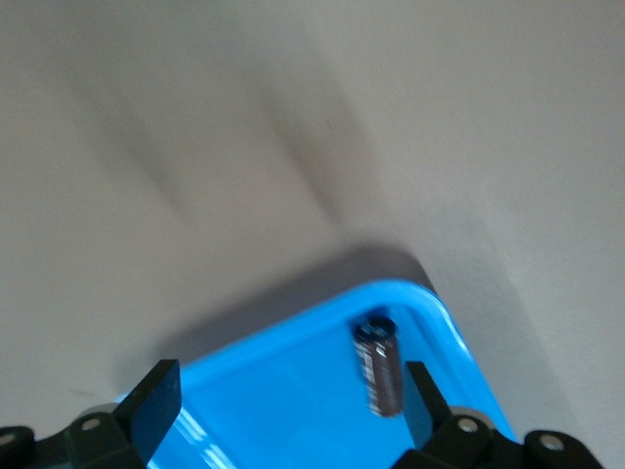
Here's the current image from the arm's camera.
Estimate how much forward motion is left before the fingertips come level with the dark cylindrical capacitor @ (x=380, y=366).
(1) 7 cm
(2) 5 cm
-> 1
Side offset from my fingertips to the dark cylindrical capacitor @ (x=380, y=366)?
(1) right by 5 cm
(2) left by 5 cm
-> 1
